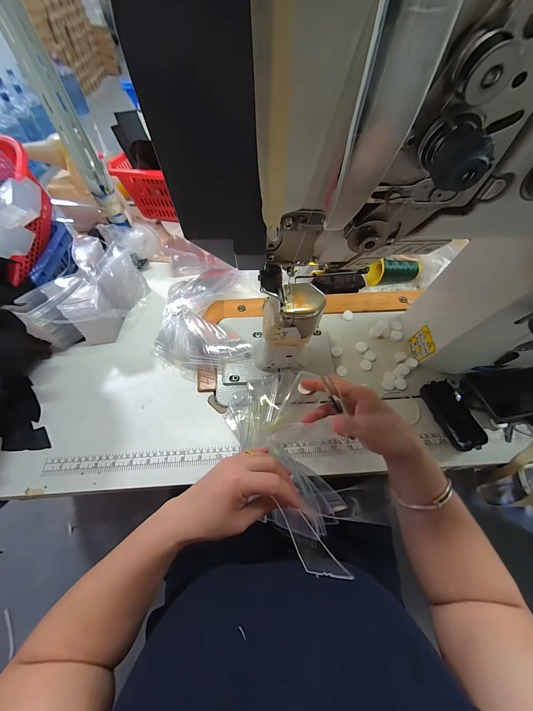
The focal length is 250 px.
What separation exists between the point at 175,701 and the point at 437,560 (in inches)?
10.99

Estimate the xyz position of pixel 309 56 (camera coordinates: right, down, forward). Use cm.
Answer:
(1.7, -11.8, 9.9)

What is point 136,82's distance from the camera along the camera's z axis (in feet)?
0.35

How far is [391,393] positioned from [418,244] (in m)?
0.30

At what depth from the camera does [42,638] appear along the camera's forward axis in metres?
0.24

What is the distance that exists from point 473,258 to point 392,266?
22.2 centimetres

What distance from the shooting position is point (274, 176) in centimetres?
13.8

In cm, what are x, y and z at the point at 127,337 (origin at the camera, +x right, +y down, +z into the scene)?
(-27.6, -3.6, 49.9)

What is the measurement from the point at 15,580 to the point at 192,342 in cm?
119.8

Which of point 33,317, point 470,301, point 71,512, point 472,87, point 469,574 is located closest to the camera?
point 472,87

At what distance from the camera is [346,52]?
0.324 feet

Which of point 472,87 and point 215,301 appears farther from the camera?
point 215,301

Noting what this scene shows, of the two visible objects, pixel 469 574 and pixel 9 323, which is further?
pixel 9 323

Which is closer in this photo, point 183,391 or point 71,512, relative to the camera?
point 183,391

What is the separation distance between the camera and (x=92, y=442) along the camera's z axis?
392 mm

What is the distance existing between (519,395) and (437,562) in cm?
39.0

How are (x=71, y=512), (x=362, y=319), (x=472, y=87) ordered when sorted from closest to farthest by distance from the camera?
(x=472, y=87), (x=362, y=319), (x=71, y=512)

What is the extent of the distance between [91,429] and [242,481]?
0.995 ft

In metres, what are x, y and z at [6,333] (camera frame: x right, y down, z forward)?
(-0.352, -0.030, 0.339)

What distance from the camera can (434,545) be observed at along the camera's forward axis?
287 millimetres

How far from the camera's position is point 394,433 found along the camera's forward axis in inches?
11.22

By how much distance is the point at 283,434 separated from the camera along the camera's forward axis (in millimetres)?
401

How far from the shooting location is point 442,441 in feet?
1.31
